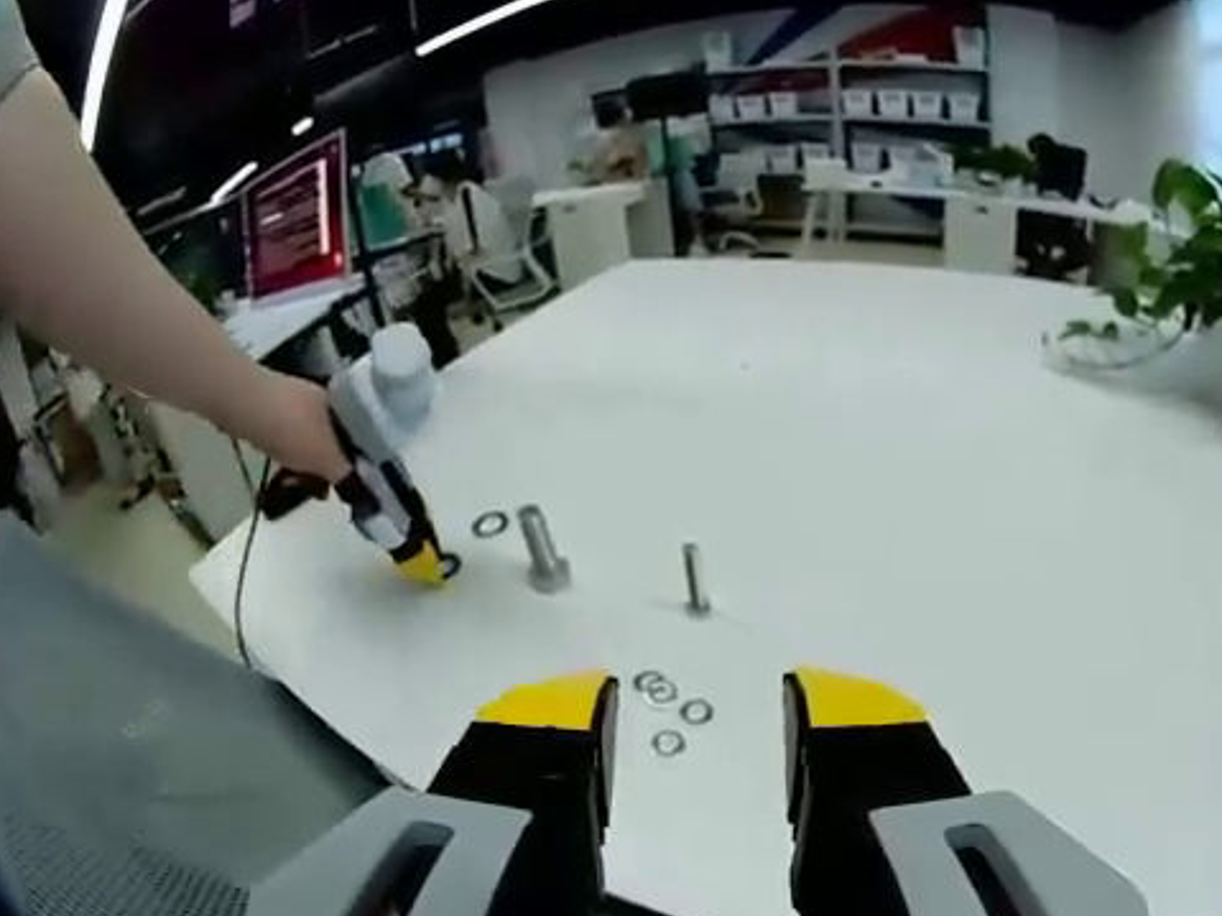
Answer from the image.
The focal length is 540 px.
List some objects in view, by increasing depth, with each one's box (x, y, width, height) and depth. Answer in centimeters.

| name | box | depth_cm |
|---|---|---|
| metal bolt | [518, 505, 51, 90] | 37.8 |
| white storage box | [954, 28, 33, 41] | 357.2 |
| white storage box | [842, 87, 33, 30] | 439.6 |
| white storage box | [702, 31, 30, 40] | 470.8 |

